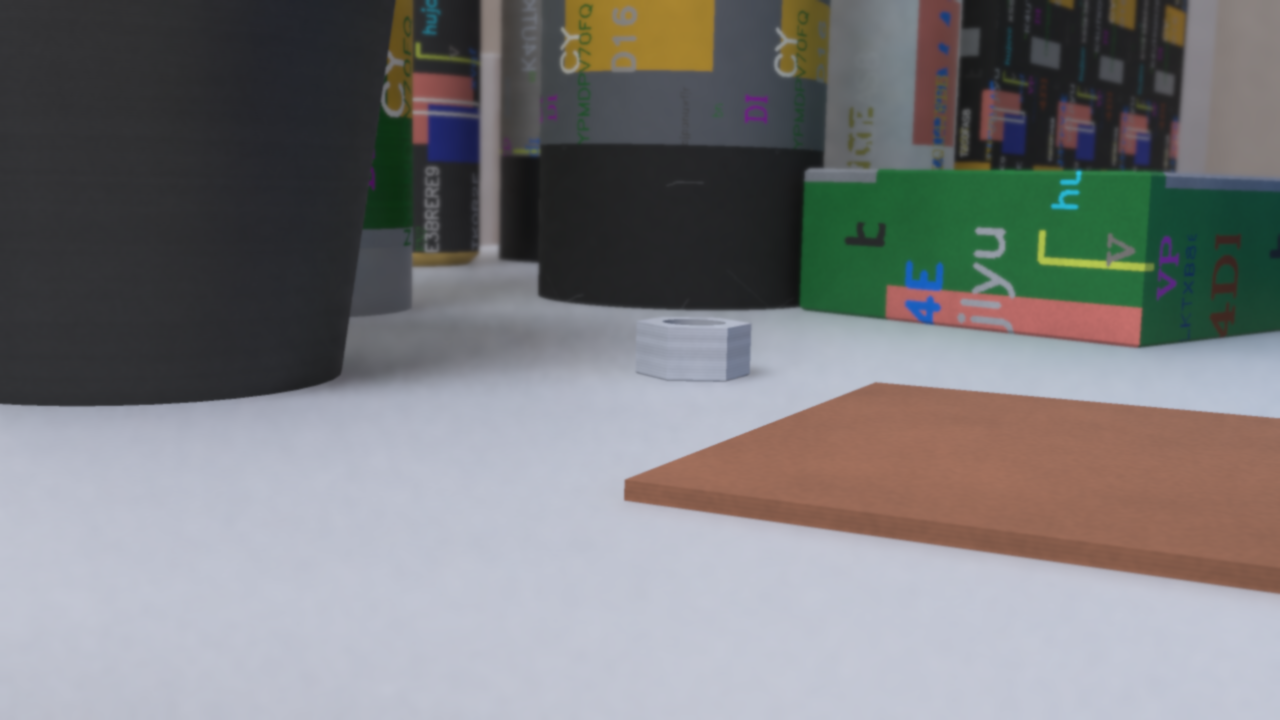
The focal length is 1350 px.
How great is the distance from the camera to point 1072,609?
100 mm

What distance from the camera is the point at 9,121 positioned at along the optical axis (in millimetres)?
166

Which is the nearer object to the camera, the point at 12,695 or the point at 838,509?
the point at 12,695

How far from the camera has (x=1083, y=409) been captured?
7.06 inches

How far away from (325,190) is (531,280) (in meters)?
0.231

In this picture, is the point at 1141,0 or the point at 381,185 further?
the point at 1141,0

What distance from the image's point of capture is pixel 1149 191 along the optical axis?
0.874 feet

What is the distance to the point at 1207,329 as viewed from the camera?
0.946ft

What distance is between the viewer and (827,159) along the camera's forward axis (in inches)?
16.51

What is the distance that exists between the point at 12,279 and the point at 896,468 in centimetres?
11.2

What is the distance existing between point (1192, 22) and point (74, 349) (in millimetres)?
3045

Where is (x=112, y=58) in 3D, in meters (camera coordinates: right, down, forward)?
(-0.064, -0.037, 0.165)

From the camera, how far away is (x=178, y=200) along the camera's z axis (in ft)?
0.568

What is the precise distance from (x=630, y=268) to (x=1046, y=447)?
190mm

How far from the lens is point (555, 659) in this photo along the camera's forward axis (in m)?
0.087

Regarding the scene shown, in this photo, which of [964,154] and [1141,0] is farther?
[1141,0]

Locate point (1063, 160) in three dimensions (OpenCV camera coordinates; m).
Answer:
(0.160, -0.075, 0.512)
